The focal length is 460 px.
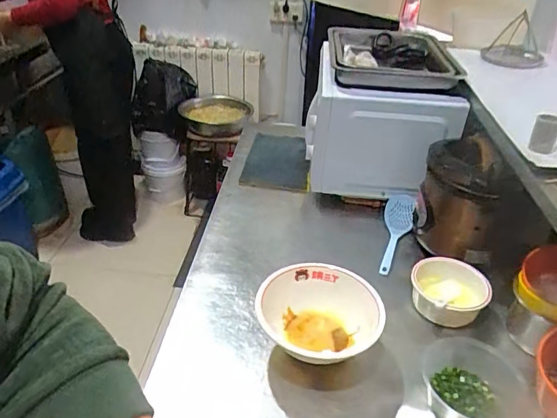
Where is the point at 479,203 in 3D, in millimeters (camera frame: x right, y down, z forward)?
(371, -9, 857)

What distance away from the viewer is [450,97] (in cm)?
96.8

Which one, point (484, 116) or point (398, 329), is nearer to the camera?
point (398, 329)

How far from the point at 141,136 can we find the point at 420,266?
1639 mm

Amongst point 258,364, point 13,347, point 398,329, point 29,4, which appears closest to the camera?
point 13,347

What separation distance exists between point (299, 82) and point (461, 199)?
5.033 feet

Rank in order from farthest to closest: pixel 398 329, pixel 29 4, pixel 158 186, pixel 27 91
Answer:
pixel 158 186 → pixel 27 91 → pixel 29 4 → pixel 398 329

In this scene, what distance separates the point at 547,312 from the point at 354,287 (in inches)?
11.66

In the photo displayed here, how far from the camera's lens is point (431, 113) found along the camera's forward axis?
3.240 ft

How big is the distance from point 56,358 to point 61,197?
1952 millimetres

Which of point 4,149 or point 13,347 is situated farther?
point 4,149

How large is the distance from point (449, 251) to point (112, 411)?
76.9 centimetres

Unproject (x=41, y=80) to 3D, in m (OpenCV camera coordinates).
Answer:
(-0.947, -0.511, 1.855)

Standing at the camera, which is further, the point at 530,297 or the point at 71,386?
the point at 530,297

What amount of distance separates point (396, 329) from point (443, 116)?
0.465 metres

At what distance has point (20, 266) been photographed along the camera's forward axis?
331 mm

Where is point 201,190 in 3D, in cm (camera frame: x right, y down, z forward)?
(-37.6, -9.2, 227.8)

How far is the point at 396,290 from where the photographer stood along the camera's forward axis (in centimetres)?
89.9

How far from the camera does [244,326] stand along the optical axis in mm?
789

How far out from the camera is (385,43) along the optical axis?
121.1cm

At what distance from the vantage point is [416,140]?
1029 millimetres

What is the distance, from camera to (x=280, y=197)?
1.128 m

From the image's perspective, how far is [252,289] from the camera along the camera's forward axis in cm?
86.2
